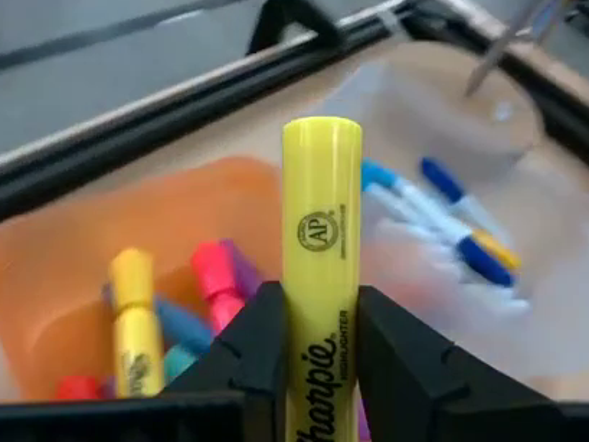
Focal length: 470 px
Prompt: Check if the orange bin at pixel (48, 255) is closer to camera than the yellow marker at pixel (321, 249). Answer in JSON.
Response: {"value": false}

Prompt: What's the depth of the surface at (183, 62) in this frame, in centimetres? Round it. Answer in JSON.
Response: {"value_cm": 167}

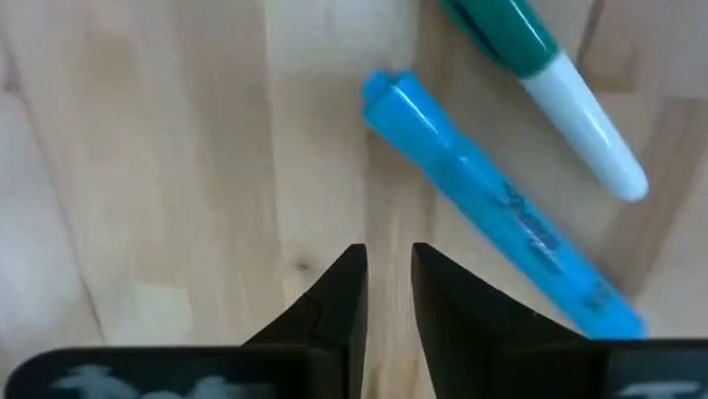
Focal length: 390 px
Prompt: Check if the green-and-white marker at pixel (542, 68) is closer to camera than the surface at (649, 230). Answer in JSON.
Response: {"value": true}

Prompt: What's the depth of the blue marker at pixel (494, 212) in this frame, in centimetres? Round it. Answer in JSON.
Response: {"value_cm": 11}

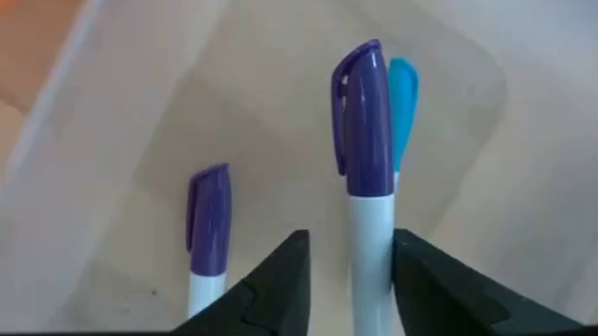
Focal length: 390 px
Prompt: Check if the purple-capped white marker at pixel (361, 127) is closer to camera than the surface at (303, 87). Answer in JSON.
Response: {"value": true}

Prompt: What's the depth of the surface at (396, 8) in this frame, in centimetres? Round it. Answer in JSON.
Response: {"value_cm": 14}

